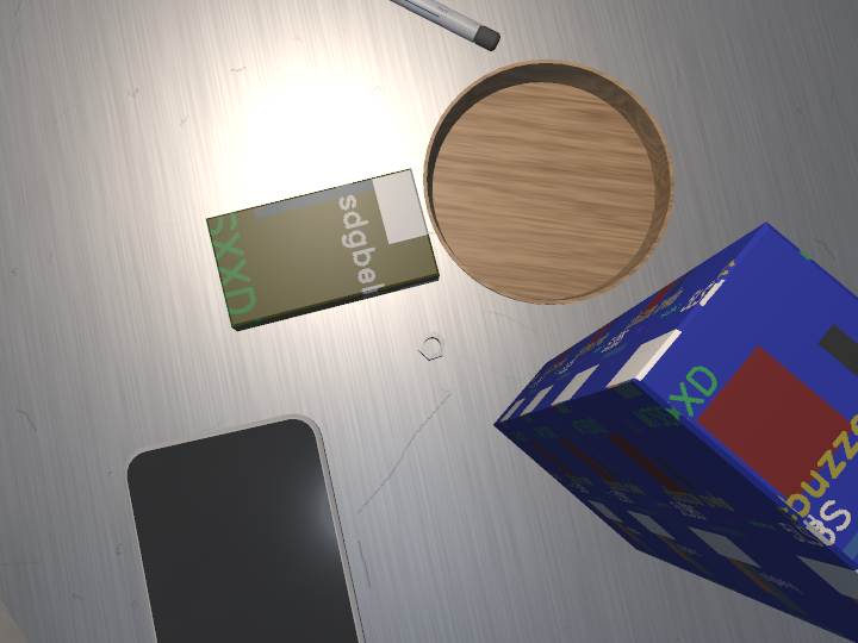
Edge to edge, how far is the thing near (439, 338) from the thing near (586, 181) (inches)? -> 1.0 in
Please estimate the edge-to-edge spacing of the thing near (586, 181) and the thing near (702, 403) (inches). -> 0.8 in
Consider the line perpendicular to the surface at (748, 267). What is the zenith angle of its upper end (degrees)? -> 0°
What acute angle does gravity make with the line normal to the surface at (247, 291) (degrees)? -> 0°
